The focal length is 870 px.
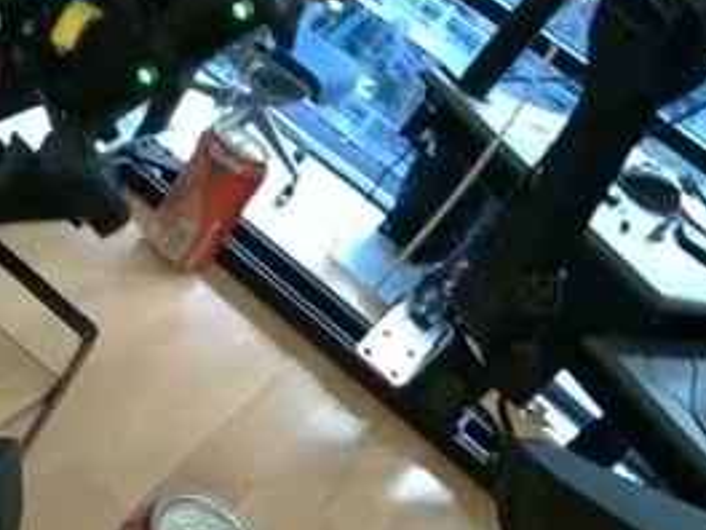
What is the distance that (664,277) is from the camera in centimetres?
113.6

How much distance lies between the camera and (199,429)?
1.989ft

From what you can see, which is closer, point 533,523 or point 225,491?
point 533,523

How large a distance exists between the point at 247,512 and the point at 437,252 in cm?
64.8

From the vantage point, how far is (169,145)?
889 mm

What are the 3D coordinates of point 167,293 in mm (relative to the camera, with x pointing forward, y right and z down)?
(714, -157, 23)

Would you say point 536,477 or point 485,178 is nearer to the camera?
point 536,477

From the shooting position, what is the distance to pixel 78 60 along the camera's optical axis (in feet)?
1.393

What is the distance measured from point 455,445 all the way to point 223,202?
0.295m

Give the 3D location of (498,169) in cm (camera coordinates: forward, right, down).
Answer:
(115.0, 17.4, -11.7)

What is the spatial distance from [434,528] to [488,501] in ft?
0.310

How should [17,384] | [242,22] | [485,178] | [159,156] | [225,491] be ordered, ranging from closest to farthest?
1. [17,384]
2. [242,22]
3. [225,491]
4. [159,156]
5. [485,178]

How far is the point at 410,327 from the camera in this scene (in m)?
0.887

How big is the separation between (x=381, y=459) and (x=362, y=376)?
9.4cm

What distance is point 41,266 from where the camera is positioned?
2.075 ft

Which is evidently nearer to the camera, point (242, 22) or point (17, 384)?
point (17, 384)

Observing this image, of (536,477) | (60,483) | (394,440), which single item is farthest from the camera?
(394,440)

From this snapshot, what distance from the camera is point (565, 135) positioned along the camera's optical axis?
0.670m

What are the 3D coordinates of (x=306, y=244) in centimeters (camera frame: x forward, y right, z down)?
(91.6, -5.2, -2.0)

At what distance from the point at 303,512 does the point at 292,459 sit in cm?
5.2

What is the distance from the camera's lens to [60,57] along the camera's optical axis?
16.38 inches

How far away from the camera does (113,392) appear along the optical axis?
22.80 inches

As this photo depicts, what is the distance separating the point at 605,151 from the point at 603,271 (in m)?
0.472
